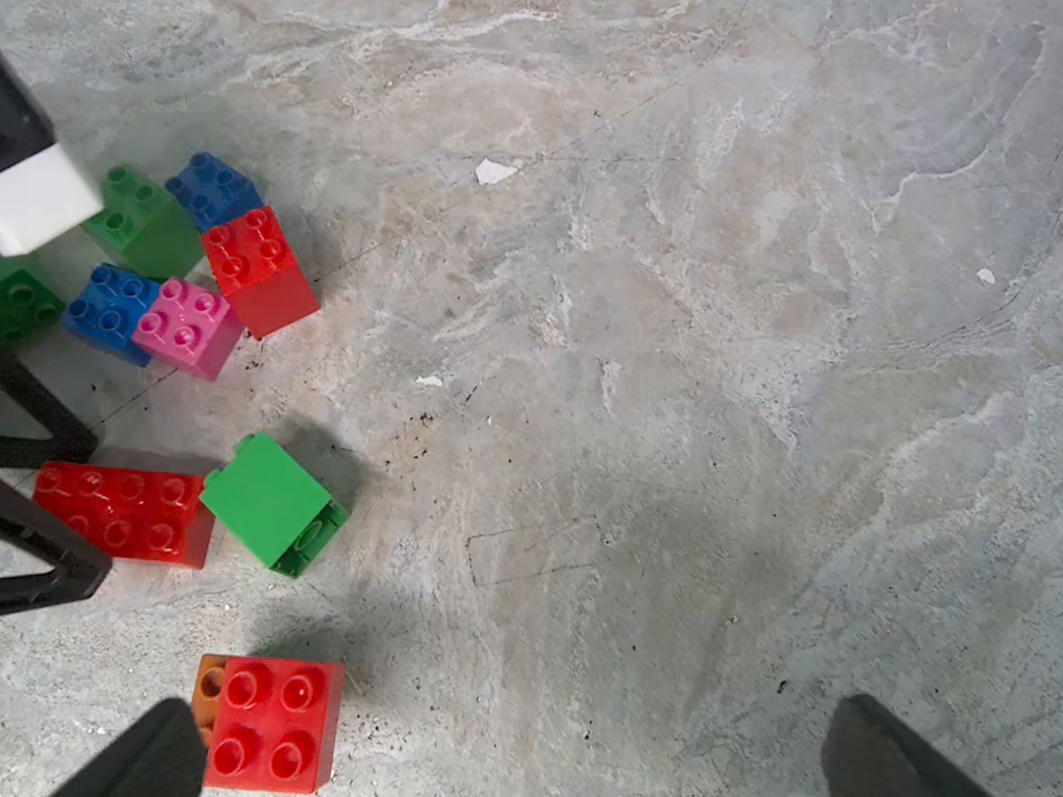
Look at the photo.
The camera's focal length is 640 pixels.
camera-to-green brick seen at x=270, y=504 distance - 23.3 cm
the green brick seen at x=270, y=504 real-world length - 5.0 cm
